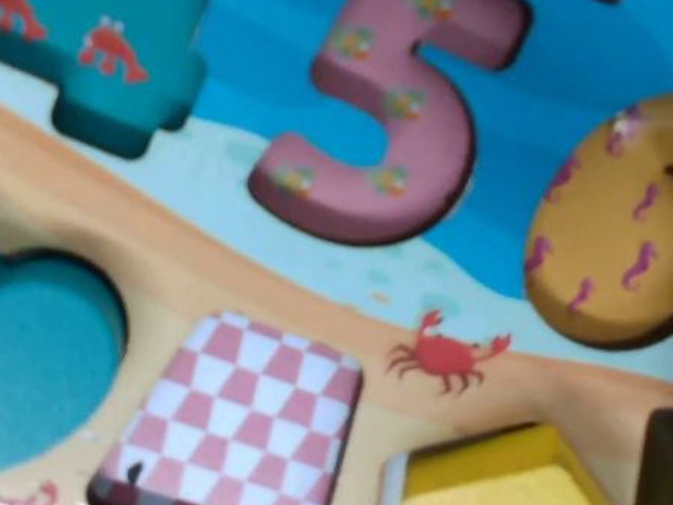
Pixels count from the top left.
Pixel (x=362, y=349) is at a depth of 126mm.
The distance between the lens and pixel (x=206, y=230) is 118mm.
The distance from the camera to pixel (x=525, y=316) is 128mm.
